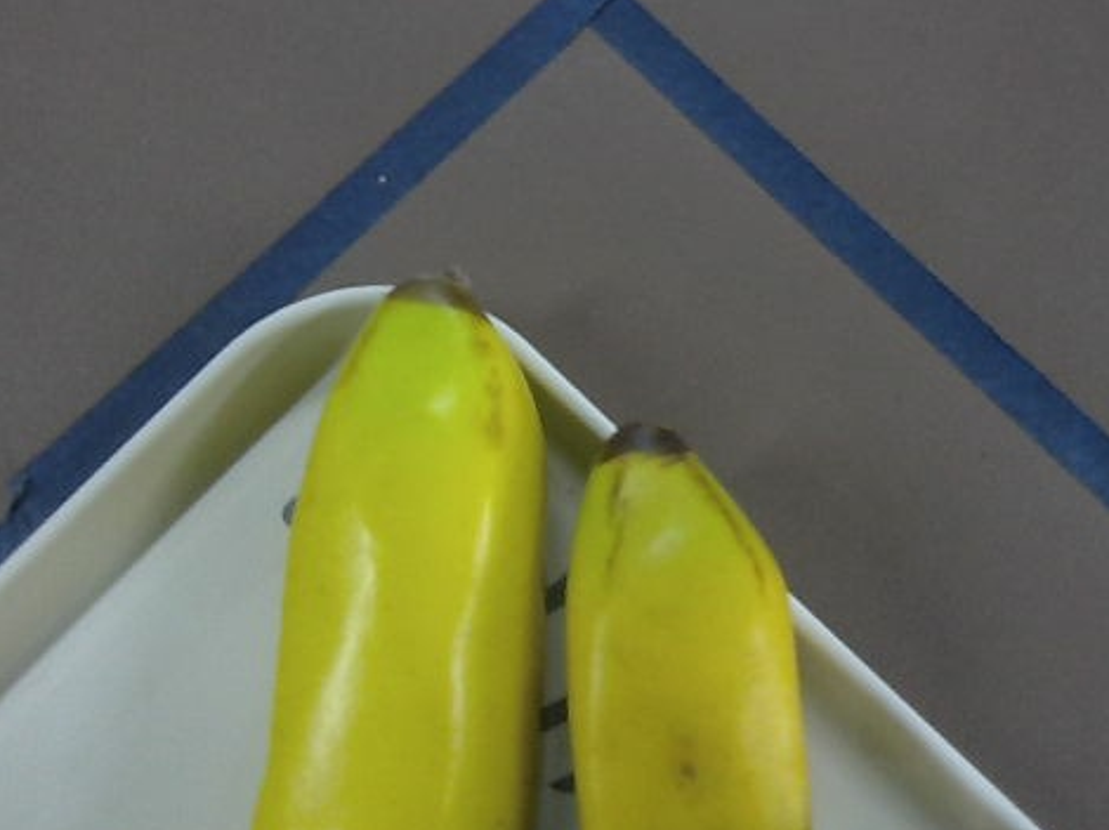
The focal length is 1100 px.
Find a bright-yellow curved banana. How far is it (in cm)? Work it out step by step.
Position in the image: (407, 701)
Opposite edges: (287, 573), (541, 598)
Size in the image = √((541 - 287)² + (598 - 573)²) = 255 px
True size ≈ 3.4 cm
Depth = focal length · true size / size in the image = 1100 · 3.4 / 255 = 14.7 cm
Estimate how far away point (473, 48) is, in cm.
20.2
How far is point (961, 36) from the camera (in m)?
0.20
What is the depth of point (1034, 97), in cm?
20.2
